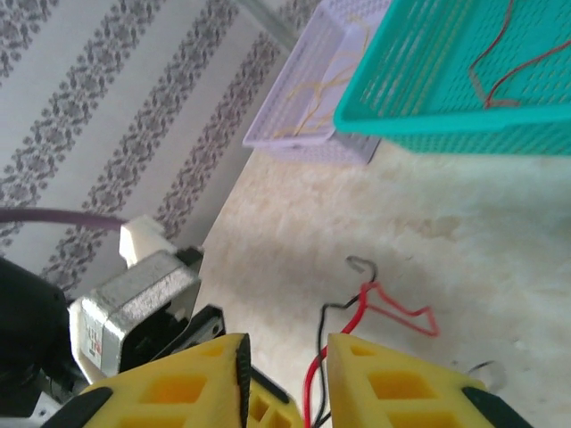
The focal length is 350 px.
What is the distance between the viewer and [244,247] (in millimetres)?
622

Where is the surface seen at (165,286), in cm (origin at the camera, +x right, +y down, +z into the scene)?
(-4.9, 2.8, 14.3)

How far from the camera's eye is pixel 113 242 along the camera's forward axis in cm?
72.1

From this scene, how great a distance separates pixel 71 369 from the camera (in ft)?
0.64

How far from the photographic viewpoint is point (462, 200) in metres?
0.35

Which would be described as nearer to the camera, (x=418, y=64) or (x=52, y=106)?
(x=418, y=64)

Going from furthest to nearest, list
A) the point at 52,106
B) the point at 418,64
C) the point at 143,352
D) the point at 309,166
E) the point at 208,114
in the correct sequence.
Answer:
the point at 208,114 → the point at 52,106 → the point at 309,166 → the point at 418,64 → the point at 143,352

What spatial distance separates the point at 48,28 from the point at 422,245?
2.351 feet

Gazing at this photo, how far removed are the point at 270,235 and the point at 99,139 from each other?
400 millimetres

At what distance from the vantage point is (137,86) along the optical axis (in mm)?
707

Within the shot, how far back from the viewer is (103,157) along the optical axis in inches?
27.18

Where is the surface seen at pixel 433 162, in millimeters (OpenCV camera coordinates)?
(168, -63, 397)

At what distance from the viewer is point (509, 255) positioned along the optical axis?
29.3cm

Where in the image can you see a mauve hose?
(53, 217)

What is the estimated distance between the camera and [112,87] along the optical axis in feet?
2.24

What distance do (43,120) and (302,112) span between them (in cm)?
47.7

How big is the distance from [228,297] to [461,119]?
0.45m

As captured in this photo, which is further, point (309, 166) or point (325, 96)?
point (325, 96)
